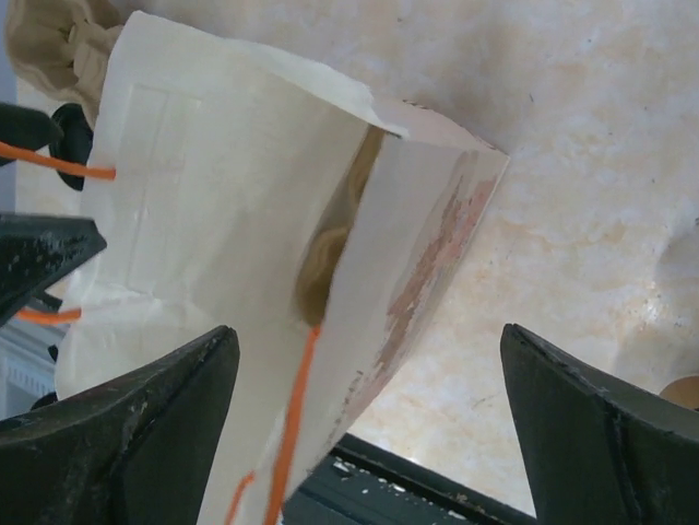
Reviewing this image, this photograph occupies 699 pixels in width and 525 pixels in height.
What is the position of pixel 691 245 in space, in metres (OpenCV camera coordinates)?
(0.262, -0.013, 0.342)

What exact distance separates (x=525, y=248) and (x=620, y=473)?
1.104ft

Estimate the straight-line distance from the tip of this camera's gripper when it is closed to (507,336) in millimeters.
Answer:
43

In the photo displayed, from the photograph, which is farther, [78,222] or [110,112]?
[110,112]

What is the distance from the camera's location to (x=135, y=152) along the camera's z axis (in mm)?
212

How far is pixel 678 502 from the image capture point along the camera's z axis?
0.060 m

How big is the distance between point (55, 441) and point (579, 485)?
0.302 ft

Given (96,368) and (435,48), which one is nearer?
(96,368)

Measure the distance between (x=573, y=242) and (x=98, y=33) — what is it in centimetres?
45.4

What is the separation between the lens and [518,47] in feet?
1.195

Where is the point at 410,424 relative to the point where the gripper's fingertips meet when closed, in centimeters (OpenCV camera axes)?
(5.5, 14.1, 31.9)

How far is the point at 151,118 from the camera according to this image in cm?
20.6

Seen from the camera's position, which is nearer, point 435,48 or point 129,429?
point 129,429

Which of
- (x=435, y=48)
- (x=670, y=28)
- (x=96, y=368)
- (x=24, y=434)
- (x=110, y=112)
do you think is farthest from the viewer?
(x=435, y=48)

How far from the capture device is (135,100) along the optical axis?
20.5cm

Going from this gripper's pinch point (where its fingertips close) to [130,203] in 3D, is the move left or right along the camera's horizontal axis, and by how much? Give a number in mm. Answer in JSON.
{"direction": "left", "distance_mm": 104}

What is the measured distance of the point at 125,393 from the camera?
0.301ft

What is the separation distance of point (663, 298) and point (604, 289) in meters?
0.044

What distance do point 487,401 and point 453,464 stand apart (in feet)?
0.257

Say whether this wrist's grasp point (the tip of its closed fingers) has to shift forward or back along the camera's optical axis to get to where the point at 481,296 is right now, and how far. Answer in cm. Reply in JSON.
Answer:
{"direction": "forward", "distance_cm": 26.6}

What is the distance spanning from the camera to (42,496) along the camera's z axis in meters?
0.065

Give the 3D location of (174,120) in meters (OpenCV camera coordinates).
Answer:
(-0.073, -0.059, 0.203)

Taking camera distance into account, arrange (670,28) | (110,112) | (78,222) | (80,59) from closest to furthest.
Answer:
(78,222) < (110,112) < (670,28) < (80,59)

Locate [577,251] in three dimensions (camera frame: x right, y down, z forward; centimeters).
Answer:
(18.7, -0.9, 37.6)

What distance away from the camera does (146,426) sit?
3.64 inches

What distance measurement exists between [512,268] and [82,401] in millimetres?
364

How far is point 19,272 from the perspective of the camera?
0.152 metres
